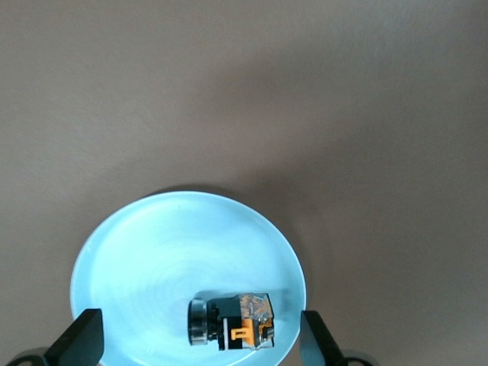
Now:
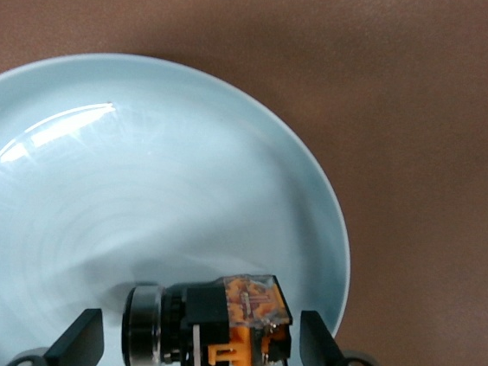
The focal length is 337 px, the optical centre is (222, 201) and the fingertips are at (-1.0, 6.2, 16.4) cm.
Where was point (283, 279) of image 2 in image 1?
[272, 295]
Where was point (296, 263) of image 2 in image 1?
[278, 287]
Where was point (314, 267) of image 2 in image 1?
[288, 290]
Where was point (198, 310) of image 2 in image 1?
[225, 311]
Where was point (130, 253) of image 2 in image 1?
[189, 281]
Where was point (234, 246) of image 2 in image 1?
[244, 277]
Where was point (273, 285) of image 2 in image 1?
[266, 298]
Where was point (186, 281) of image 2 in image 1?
[218, 297]
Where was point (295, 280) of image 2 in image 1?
[278, 296]
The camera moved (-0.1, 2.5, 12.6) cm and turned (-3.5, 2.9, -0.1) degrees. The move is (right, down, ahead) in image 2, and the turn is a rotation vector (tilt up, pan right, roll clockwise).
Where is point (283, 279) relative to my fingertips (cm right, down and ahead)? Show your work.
Match in image 1: (272, 295)
Lens distortion: small
With the camera's turn undone = (272, 295) rotated by (3.5, -2.9, 0.1) degrees = (254, 273)
Parallax in x = 254 - 283 = -29 px
Pixels from centre = 254 - 222 = 32 px
Depth = (focal length * move right - pixels from centre * move ahead) / parallax = (337 * (-0.1) - 32 * 12.6) / (-29) = (-33.7 - 403.2) / (-29) = -436.9 / (-29) = 15.1 cm
Right of the camera = (x - centre x) * depth / focal length = (283 - 222) * 15.1 / 337 = 2.7 cm
Down from the camera = (y - centre y) * depth / focal length = (279 - 201) * 15.1 / 337 = 3.5 cm
From the fingertips = (right, down, depth) - fingertips = (2.7, 3.5, 15.1) - (-1.0, 6.2, 16.4) = (3.7, -2.7, -1.3) cm
Between the fingers? no
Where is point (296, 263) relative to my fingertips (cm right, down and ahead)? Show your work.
Match in image 1: (278, 287)
Lens distortion: small
With the camera's turn undone = (278, 287) rotated by (3.5, -2.9, 0.1) degrees = (260, 265)
Parallax in x = 260 - 296 = -36 px
Pixels from centre = 260 - 222 = 38 px
Depth = (focal length * move right - pixels from centre * move ahead) / parallax = (337 * (-0.1) - 38 * 12.6) / (-36) = (-33.7 - 478.8) / (-36) = -512.5 / (-36) = 14.2 cm
Right of the camera = (x - centre x) * depth / focal length = (296 - 222) * 14.2 / 337 = 3.1 cm
Down from the camera = (y - centre y) * depth / focal length = (263 - 201) * 14.2 / 337 = 2.6 cm
From the fingertips = (right, down, depth) - fingertips = (3.1, 2.6, 14.2) - (-1.0, 6.2, 16.4) = (4.1, -3.6, -2.2) cm
Between the fingers? no
